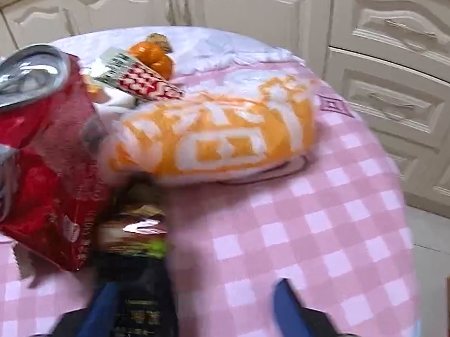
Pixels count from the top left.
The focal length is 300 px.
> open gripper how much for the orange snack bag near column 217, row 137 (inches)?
It's about 1.8 in across.
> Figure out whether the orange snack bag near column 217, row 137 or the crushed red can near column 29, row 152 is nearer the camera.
the crushed red can
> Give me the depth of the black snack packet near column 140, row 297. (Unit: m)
Depth: 0.111 m.
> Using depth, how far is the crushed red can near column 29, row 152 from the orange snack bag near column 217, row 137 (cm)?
It's about 8.1 cm.
